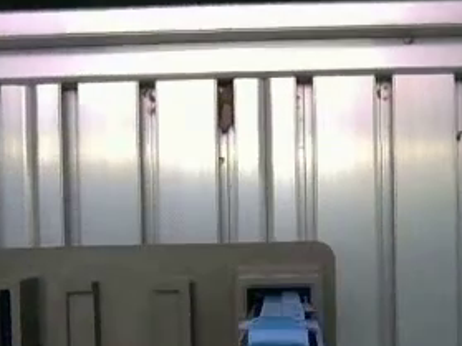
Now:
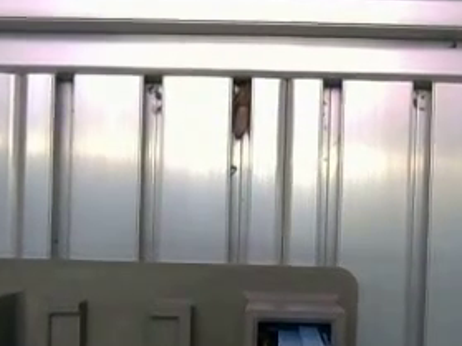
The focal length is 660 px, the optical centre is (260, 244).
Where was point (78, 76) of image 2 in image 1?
[81, 85]
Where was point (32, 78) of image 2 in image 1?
[40, 88]
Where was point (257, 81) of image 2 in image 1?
[238, 82]
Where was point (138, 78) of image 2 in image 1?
[133, 84]
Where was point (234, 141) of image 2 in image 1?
[221, 135]
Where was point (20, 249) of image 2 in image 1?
[37, 239]
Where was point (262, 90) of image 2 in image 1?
[243, 89]
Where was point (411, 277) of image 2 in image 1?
[382, 247]
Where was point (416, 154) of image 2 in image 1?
[381, 139]
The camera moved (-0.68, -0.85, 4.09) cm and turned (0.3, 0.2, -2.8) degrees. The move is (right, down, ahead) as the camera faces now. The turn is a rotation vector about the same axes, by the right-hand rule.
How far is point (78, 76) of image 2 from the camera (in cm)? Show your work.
In image 1: (81, 85)
Lens distortion: small
Corrected for the turn = (81, 85) rotated by (-0.3, -0.2, 2.8) degrees = (87, 80)
Shift in x = 87 − 78 = 9 px, too small to triangulate
Estimated depth ≈ 29.6 cm
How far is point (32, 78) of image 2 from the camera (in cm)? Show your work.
In image 1: (40, 88)
Lens distortion: small
Corrected for the turn = (40, 88) rotated by (-0.3, -0.2, 2.8) degrees = (46, 81)
Shift in x = 46 − 32 = 14 px
Pixels from centre = 46 − 260 = -214 px
Depth = (focal length × move right − pixels from centre × move ahead) ÷ shift = (660 × (-0.68) − (-214) × 4.09) ÷ 14 = (-448.8 − (-875.26)) ÷ 14 = 426.46 ÷ 14 = 30.5 cm
